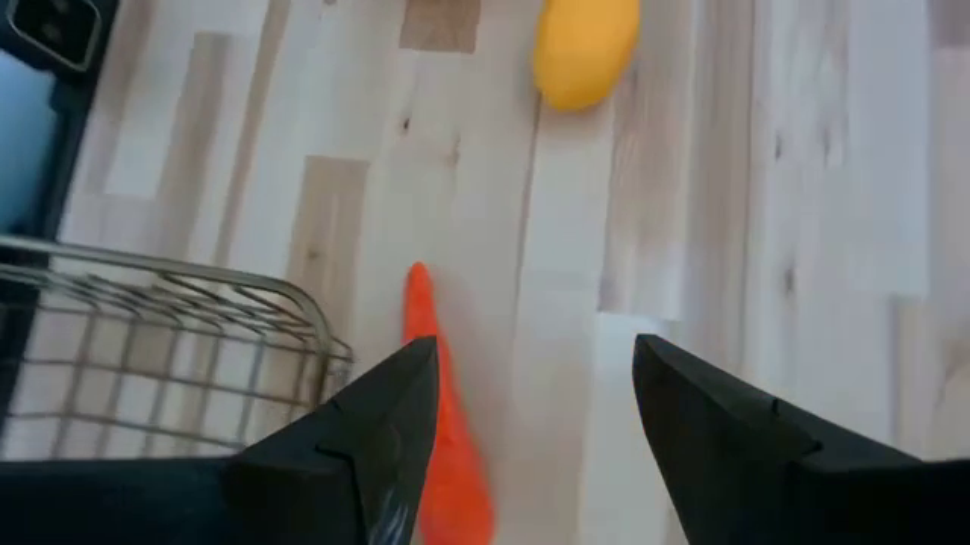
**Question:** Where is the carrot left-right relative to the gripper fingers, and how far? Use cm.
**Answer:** left 2.7

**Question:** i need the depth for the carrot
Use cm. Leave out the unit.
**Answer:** 22.2

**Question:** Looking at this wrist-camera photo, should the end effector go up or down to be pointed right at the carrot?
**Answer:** down

